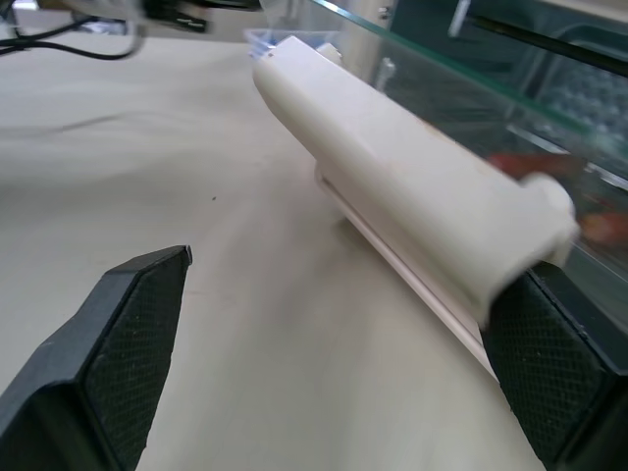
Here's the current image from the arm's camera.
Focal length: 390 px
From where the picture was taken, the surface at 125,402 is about six centimetres away.
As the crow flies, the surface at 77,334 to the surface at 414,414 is eighteen centimetres.
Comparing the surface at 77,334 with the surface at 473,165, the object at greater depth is the surface at 473,165.
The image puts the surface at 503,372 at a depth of eight centimetres.
